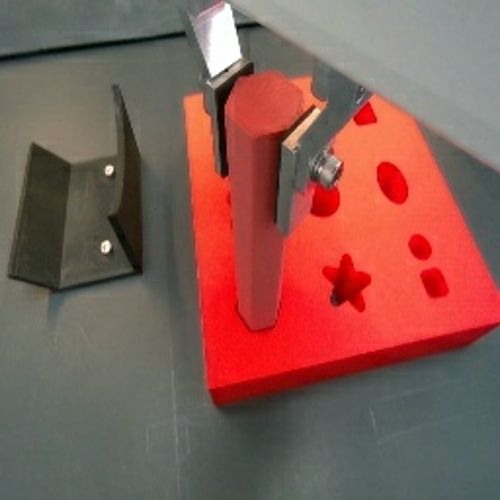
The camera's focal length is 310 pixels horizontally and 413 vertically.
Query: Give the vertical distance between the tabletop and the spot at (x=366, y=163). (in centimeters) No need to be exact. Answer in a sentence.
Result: Measured up from the tabletop, the spot at (x=366, y=163) is at 5cm.
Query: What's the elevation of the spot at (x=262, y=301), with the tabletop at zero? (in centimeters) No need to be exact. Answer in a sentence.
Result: Relative to the tabletop, the height of the spot at (x=262, y=301) is 8cm.
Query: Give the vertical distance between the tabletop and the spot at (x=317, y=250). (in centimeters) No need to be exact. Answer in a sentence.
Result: Measured up from the tabletop, the spot at (x=317, y=250) is at 5cm.
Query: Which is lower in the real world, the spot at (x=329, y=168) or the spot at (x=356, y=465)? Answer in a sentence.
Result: The one that's lower is the spot at (x=356, y=465).
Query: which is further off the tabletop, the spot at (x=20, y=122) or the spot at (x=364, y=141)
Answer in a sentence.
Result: Of the spot at (x=20, y=122) and the spot at (x=364, y=141), the spot at (x=364, y=141) is higher.
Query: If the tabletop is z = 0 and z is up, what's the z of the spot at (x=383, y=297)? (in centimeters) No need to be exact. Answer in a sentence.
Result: Relative to the tabletop, the height of the spot at (x=383, y=297) is 5cm.
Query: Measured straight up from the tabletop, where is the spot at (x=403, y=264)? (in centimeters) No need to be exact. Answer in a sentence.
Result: Measured up from the tabletop, the spot at (x=403, y=264) is at 5cm.
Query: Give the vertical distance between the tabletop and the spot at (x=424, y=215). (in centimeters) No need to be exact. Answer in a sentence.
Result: Measured up from the tabletop, the spot at (x=424, y=215) is at 5cm.
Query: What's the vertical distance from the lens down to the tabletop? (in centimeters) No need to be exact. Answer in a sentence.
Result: The lens's height over the tabletop is 26cm.
